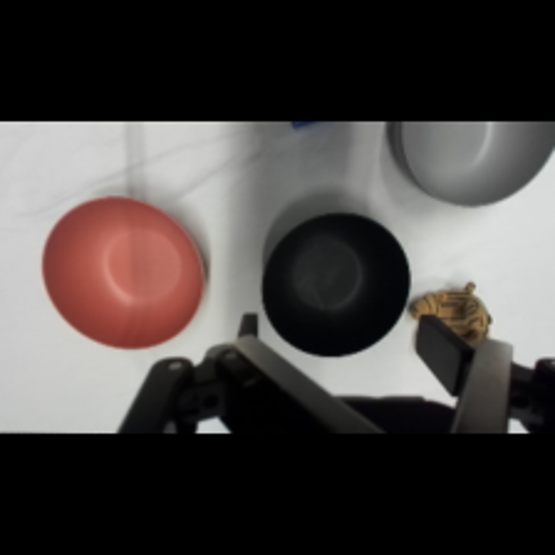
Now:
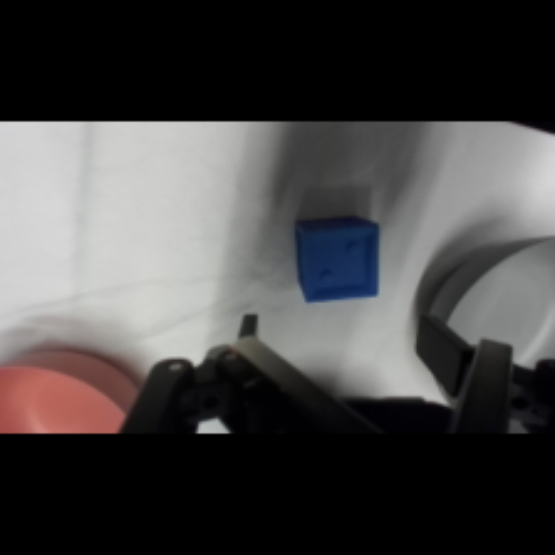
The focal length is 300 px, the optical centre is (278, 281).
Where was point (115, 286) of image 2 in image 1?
[156, 154]
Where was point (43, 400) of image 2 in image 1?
[114, 261]
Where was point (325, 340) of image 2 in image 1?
[321, 176]
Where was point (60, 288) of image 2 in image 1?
[116, 163]
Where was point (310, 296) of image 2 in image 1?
[300, 113]
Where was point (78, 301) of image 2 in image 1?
[130, 171]
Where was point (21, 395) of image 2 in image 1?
[98, 257]
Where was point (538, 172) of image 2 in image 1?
out of view
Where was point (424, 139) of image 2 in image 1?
out of view
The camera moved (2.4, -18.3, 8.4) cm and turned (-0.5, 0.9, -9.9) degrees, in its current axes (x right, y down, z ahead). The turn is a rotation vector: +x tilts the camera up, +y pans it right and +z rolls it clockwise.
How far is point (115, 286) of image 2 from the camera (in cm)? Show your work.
In image 1: (156, 154)
Lens distortion: small
Without the rotation = (156, 154) rotated by (0.5, -0.9, 9.9) degrees = (174, 130)
Disparity in y = 130 - 286 = -156 px
Pixels from centre = 130 - 281 = -151 px
Depth = (focal length * move down - pixels from centre * move ahead) / disparity = (300 * (-18.3) - (-151) * 8.4) / (-156) = (-5490 - (-1268.4)) / (-156) = -4221.6 / (-156) = 27.1 cm
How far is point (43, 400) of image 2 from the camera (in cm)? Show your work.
In image 1: (114, 261)
Lens distortion: small
Without the rotation = (114, 261) rotated by (0.5, -0.9, 9.9) degrees = (114, 230)
Disparity in y = 230 - 400 = -170 px
Pixels from centre = 230 - 281 = -51 px
Depth = (focal length * move down - pixels from centre * move ahead) / disparity = (300 * (-18.3) - (-51) * 8.4) / (-170) = (-5490 - (-428.4)) / (-170) = -5061.6 / (-170) = 29.8 cm
